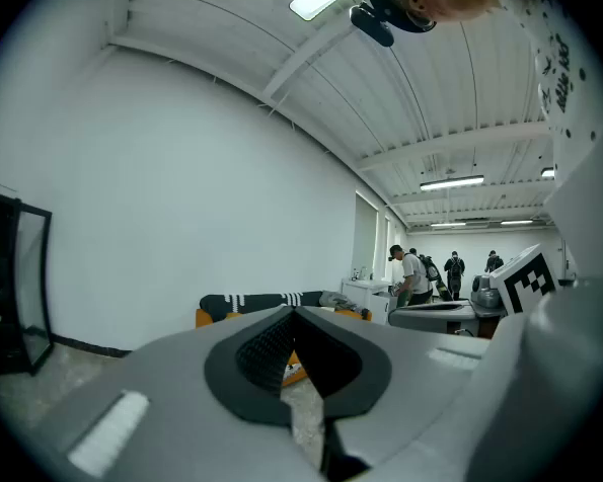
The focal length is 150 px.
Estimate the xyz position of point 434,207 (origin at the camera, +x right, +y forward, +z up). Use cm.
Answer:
(403.0, 374.6, 97.6)

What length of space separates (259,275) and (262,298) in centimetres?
21.3

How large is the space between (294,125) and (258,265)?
1.830m

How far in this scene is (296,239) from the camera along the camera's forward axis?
1.720m

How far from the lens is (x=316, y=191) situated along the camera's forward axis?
196.8 centimetres

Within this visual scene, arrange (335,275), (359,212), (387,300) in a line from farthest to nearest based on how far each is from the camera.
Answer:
1. (359,212)
2. (335,275)
3. (387,300)

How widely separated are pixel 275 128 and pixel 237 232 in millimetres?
1305

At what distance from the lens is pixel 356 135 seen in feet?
6.106

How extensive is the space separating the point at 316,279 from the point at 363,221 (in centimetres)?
197.6

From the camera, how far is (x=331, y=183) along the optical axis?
2.209 m

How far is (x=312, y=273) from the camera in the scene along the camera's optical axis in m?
1.890

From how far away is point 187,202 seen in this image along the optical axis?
980 mm

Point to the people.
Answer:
[417,276]

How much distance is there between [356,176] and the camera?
277.9cm

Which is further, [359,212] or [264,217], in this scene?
[359,212]

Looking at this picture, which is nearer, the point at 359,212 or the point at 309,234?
the point at 309,234

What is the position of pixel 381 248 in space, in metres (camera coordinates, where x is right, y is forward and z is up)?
(2.146, 3.854, -0.217)

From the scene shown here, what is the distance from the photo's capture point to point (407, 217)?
473.5 cm
